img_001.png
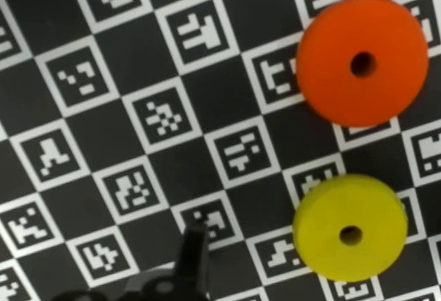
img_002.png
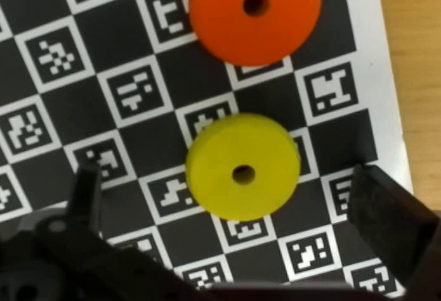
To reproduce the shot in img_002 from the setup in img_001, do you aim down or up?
Down.
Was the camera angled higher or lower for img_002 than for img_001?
Lower.
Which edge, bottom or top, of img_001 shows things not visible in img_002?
Top.
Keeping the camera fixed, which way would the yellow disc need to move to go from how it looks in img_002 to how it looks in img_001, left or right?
Right.
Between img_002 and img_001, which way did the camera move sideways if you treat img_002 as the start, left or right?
Left.
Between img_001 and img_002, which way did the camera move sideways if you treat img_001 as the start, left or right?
Right.
